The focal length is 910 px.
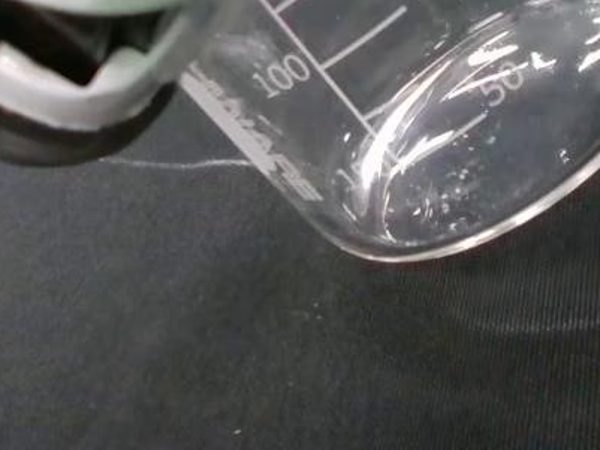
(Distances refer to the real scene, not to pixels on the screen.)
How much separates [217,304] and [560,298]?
6.4 cm

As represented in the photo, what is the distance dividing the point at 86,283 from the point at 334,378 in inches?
2.97

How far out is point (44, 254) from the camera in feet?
0.696

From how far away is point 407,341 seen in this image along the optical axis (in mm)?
139

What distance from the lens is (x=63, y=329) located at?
0.613 ft

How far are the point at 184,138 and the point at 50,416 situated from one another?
78 millimetres

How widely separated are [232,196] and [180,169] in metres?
0.024

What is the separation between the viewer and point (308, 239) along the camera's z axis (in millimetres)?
168

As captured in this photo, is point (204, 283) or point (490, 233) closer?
point (490, 233)

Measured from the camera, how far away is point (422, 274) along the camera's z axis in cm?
14.8

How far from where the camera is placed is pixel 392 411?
13.1 cm

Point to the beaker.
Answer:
(472,100)

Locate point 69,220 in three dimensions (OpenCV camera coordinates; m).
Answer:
(-0.055, -0.001, 0.218)

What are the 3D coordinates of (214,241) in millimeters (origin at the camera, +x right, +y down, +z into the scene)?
(-17, 3, 183)

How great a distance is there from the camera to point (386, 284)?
0.492ft

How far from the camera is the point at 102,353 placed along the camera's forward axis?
17.4 centimetres

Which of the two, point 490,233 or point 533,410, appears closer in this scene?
point 533,410

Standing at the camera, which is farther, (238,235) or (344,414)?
(238,235)
